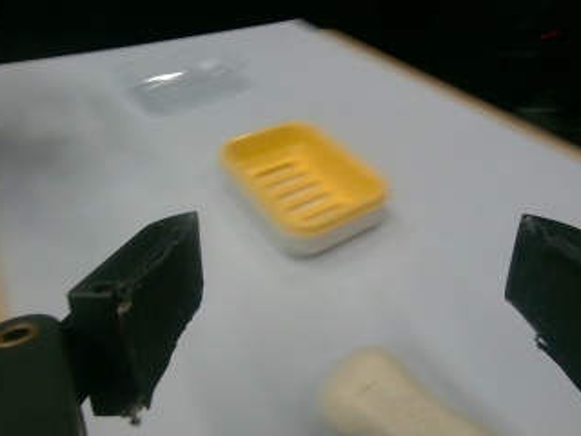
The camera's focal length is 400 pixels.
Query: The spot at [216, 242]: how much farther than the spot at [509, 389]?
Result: Close to 8.3cm.
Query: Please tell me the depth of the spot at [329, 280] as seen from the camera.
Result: About 27.7cm from the camera.
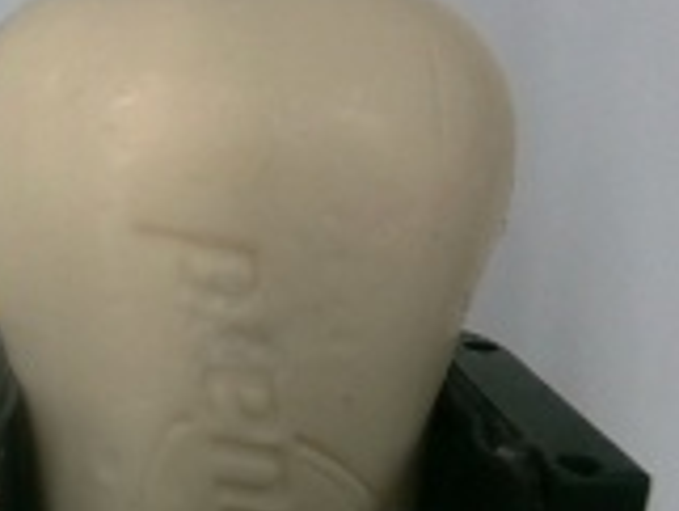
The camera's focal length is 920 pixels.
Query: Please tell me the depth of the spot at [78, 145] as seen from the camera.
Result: About 6.6cm from the camera.
